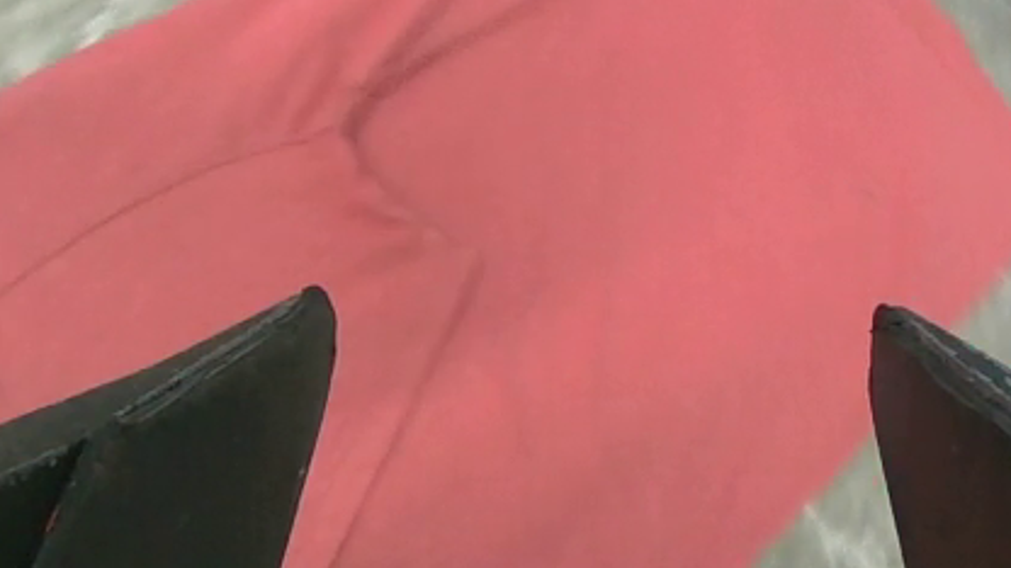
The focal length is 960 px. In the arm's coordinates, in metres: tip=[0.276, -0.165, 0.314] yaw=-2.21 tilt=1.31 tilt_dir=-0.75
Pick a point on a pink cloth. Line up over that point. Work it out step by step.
Pink cloth: pixel (603, 112)
Spot straight below the gripper: (356, 505)
Offset right in the image ≈ 0.105 m
Offset up in the image ≈ 0.213 m
Image right, in the arm's axes = (cos(yaw), sin(yaw)) = (cos(-2.21), sin(-2.21)) = (-0.597, -0.803)
Image up, in the arm's axes = (-sin(yaw), cos(yaw)) = (0.803, -0.597)
Move = offset right * image right + offset up * image up = 0.105 * (-0.597, -0.803) + 0.213 * (0.803, -0.597) = (0.108, -0.211) m
New position = tip + move = (0.276, -0.165) + (0.108, -0.211) = (0.384, -0.376) m
Distance to move = sqrt(0.108^2 + (-0.211)^2) = 0.237 m
Lined up before the move (within 0.02 m)? 0.237 >= 0.02, so no
